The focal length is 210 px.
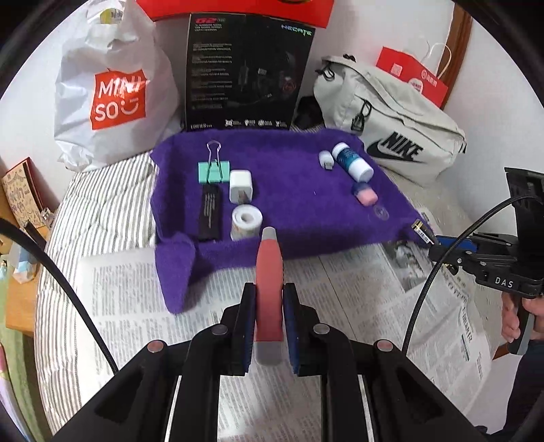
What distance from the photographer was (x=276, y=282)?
119 mm

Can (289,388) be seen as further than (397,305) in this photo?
No

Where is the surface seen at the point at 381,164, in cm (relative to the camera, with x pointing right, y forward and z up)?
(24.1, 38.1, 15.3)

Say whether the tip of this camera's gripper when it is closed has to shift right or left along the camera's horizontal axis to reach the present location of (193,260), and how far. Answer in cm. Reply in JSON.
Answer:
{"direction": "left", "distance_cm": 5.9}

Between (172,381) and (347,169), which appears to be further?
(347,169)

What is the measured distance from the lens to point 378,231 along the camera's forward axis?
223 mm

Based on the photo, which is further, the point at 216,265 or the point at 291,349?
the point at 216,265

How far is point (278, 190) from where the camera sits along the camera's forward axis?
0.885ft

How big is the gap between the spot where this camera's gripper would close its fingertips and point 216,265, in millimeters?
72

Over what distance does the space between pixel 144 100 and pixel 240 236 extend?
0.761ft

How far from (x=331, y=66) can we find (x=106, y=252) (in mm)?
500

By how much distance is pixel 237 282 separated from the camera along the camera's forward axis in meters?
0.194

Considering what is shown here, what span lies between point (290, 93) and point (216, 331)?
397 mm

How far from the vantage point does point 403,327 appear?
18.3 cm

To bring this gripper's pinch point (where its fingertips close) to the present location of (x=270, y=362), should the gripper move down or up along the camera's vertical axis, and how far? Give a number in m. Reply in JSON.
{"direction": "down", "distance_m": 0.035}

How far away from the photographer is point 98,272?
0.531ft

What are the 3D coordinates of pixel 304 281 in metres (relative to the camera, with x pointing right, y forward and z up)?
(0.036, 0.205, -0.046)

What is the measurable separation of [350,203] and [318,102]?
27.0 centimetres

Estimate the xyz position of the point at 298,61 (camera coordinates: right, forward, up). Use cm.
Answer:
(5.2, 26.9, 30.7)

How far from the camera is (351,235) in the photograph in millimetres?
210

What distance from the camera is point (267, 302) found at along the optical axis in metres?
0.112

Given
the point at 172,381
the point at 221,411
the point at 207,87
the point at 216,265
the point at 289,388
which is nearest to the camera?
the point at 172,381

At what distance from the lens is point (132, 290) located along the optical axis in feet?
0.539

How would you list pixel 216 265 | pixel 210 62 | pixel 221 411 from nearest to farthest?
pixel 221 411
pixel 216 265
pixel 210 62

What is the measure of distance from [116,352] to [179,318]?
0.241ft

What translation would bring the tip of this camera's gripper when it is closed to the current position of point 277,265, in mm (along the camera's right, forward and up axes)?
(6, -5, 17)

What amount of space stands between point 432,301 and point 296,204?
0.763ft
